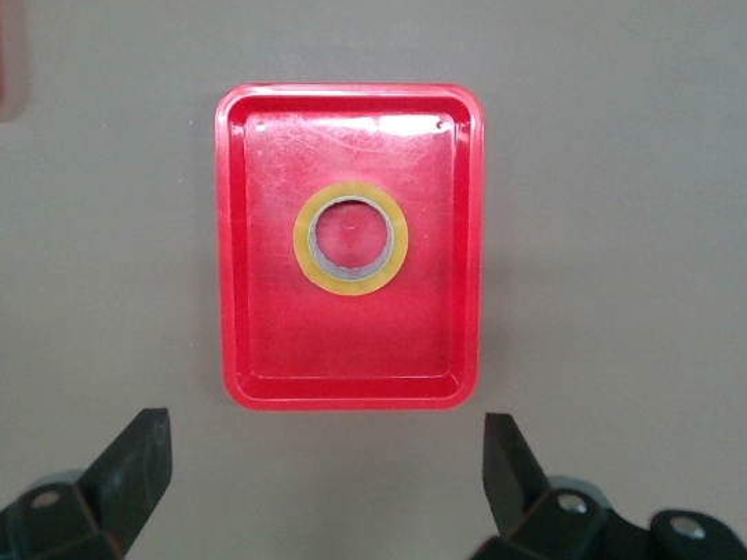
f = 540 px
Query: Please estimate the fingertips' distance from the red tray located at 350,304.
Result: 409 mm in a straight line.
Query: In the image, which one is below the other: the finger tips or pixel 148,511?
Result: Pixel 148,511 appears below the finger tips in the image.
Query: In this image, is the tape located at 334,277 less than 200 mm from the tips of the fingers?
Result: no
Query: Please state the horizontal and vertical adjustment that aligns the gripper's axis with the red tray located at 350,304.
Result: The gripper should go 3 mm to the left and 65 mm down.
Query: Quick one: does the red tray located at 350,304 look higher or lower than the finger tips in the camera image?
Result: In the camera image, the red tray located at 350,304 appears higher than the finger tips.
